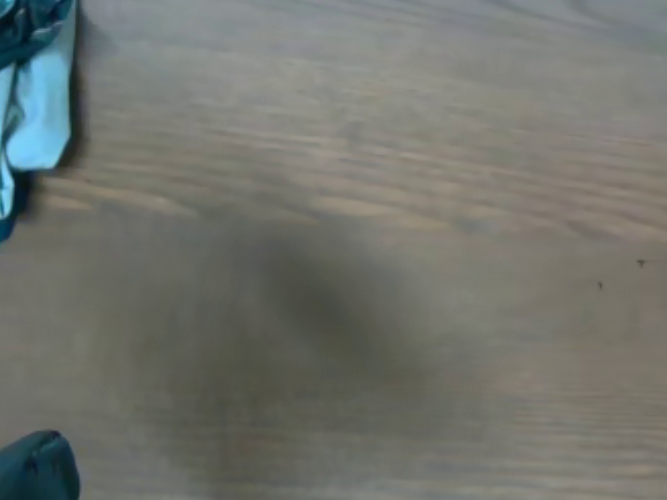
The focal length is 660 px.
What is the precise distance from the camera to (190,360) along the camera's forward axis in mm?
364

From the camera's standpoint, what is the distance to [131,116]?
0.441 meters

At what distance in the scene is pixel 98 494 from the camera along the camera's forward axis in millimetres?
327

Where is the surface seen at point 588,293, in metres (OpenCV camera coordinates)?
(0.163, 0.028, 0.409)

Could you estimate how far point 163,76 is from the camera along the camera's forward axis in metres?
0.461

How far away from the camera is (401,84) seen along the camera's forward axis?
1.581 feet

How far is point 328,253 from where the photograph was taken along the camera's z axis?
405 mm

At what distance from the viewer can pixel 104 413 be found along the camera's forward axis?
1.136ft

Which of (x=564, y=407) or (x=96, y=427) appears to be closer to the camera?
(x=96, y=427)

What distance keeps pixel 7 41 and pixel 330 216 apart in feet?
0.671

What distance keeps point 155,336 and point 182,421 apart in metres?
0.050

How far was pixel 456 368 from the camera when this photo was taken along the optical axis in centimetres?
37.6

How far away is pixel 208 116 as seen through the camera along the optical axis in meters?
0.447

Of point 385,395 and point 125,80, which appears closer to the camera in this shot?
point 385,395

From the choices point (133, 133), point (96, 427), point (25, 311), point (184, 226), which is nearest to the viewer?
point (96, 427)

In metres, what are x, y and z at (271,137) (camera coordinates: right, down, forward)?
(-0.040, -0.076, 0.444)

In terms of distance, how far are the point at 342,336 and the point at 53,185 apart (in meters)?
0.196

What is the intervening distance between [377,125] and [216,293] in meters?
0.166

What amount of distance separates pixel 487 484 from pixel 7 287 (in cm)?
27.9

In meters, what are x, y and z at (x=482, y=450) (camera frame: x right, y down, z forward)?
(0.081, 0.108, 0.354)

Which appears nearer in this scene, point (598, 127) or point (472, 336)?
point (472, 336)

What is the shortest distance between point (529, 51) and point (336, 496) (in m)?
0.369

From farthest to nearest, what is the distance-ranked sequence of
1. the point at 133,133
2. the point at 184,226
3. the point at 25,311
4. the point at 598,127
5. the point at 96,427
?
the point at 598,127, the point at 133,133, the point at 184,226, the point at 25,311, the point at 96,427
